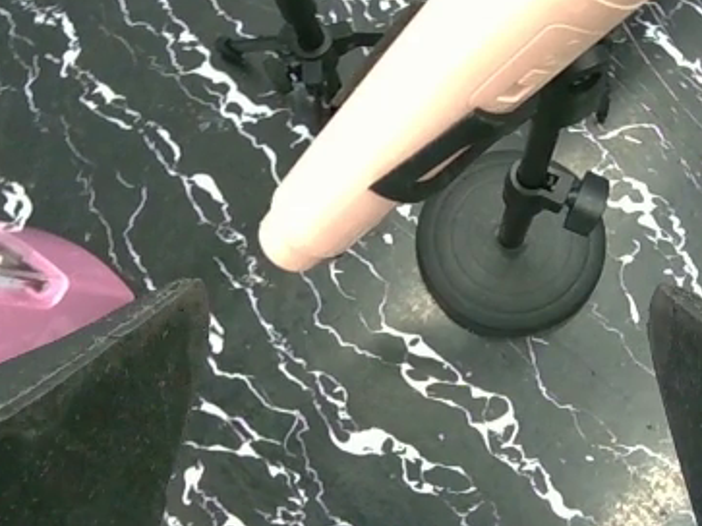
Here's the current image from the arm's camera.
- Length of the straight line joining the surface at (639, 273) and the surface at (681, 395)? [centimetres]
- 33.9 centimetres.
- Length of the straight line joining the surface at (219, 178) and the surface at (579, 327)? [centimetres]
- 24.5 centimetres.
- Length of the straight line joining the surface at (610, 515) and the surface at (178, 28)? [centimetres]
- 41.5 centimetres.
